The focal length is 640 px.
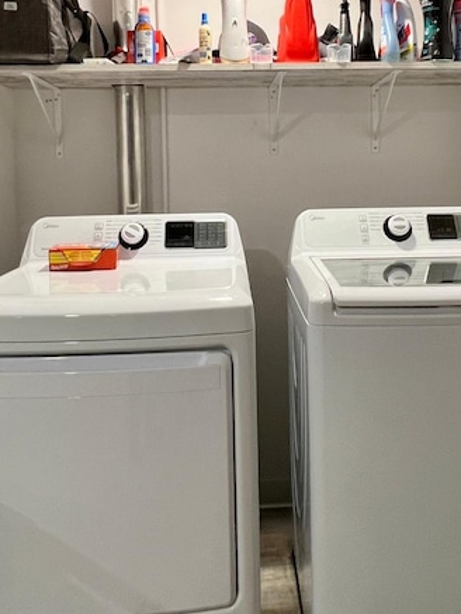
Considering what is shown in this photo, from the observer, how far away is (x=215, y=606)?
1574mm

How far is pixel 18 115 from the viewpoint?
8.14 feet

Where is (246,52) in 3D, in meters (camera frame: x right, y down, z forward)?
(0.05, -0.85, 2.04)

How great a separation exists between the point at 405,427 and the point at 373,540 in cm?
28

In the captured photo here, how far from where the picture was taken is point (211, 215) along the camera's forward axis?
7.19ft

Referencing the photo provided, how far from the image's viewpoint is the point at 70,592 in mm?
1550

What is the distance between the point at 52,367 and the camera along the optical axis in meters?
1.44

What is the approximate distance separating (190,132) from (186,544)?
1.56 metres

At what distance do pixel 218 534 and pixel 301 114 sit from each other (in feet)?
5.34

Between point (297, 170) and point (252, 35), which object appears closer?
point (252, 35)

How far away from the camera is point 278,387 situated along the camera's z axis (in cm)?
267

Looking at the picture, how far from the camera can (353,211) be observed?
2209 mm

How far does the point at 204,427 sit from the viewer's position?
148 centimetres

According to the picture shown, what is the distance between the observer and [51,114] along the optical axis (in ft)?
8.09

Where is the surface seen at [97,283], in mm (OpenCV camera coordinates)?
(-346, -70, 1717)

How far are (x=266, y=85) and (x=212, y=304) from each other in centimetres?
132

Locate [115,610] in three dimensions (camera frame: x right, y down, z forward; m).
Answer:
(-0.25, 0.66, 1.56)

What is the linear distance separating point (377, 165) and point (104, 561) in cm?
175

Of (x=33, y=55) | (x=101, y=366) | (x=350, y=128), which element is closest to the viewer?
(x=101, y=366)

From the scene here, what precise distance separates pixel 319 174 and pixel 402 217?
0.50 metres

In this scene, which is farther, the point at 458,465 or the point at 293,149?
the point at 293,149

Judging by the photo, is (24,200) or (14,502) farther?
(24,200)

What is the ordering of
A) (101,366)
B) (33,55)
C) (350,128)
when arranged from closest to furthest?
(101,366) → (33,55) → (350,128)
